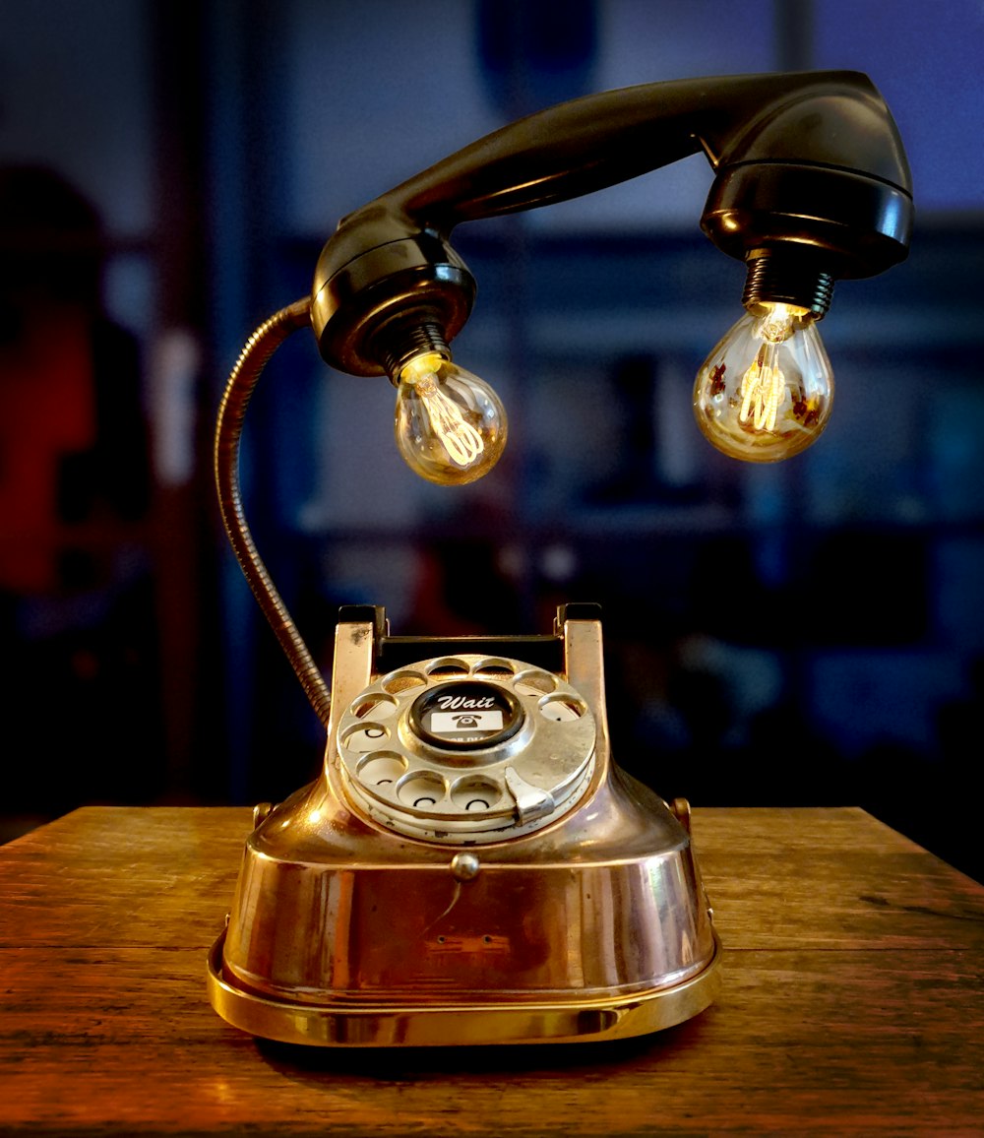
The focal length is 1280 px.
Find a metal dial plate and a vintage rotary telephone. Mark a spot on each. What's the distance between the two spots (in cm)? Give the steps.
Metal dial plate: pixel (467, 748), depth ≈ 39.1 cm
Vintage rotary telephone: pixel (516, 727), depth ≈ 40.1 cm
Difference across the image ≈ 1.6 cm
Depth difference = 40.1 − 39.1 = 1.0 cm
Distance = √(difference across the image² + depth difference²) = √(1.6² + 1.0²) = 1.9 cm
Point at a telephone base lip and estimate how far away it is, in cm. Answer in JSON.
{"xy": [461, 1018], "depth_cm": 34.9}
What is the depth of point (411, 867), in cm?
36.0
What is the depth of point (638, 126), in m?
0.408
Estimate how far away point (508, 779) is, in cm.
38.3
